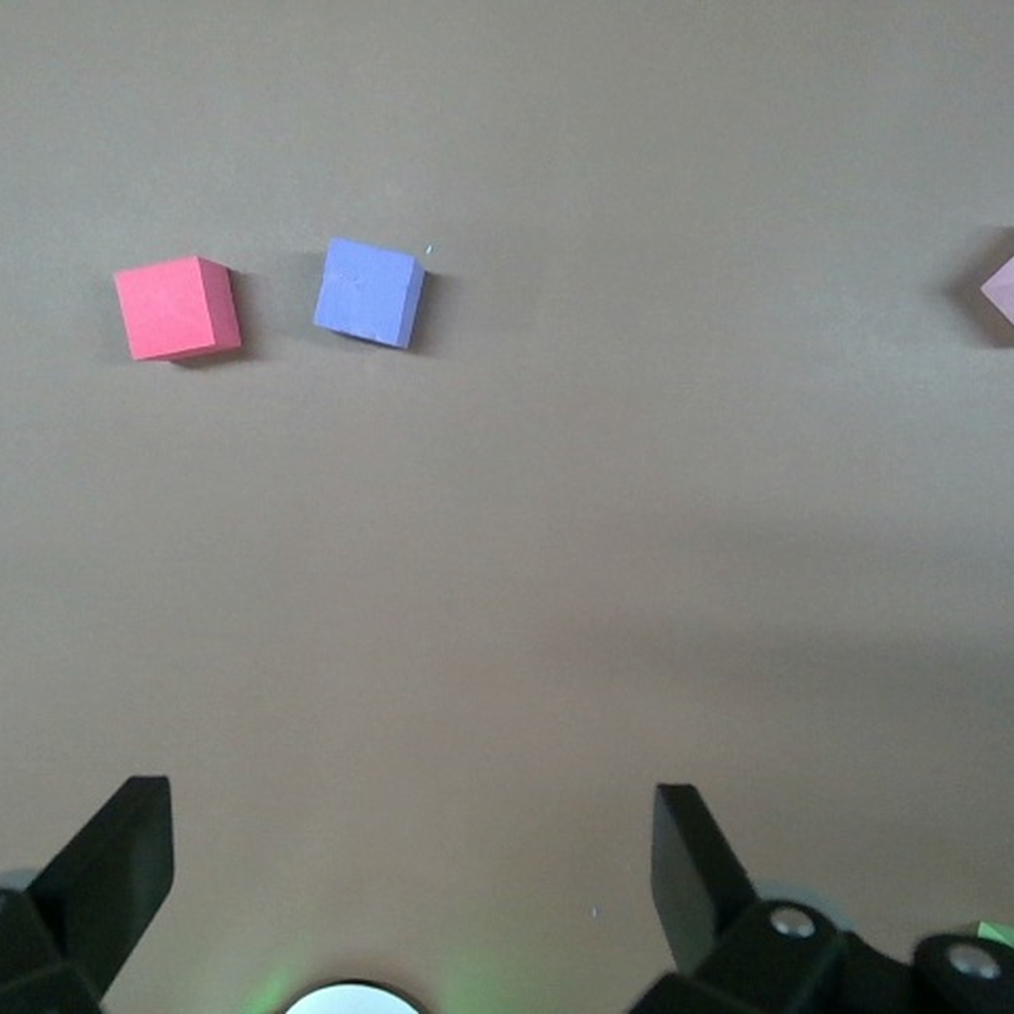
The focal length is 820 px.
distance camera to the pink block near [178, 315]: 0.553 metres.
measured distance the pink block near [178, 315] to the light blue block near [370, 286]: 0.133 metres.
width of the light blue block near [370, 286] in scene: 0.063 metres.
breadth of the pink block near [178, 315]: 0.072 metres.
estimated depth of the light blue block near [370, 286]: 0.541 metres.
